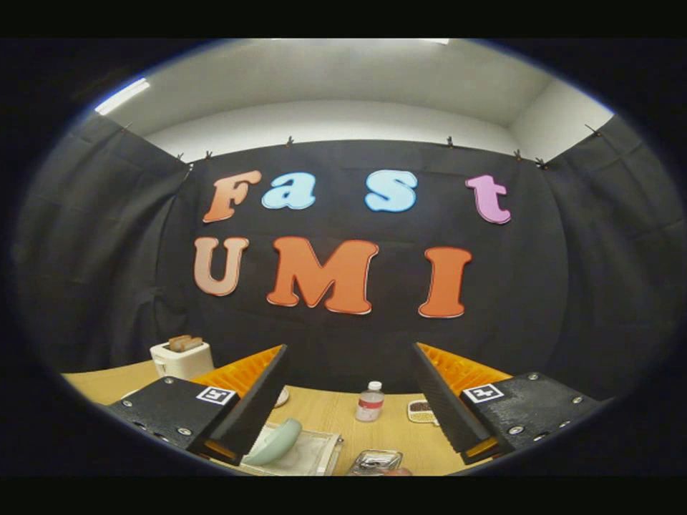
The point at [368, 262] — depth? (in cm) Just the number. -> 58.9
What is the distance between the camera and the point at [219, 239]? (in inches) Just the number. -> 26.2
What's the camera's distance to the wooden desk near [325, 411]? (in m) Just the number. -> 0.449
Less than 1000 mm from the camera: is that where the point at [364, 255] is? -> yes
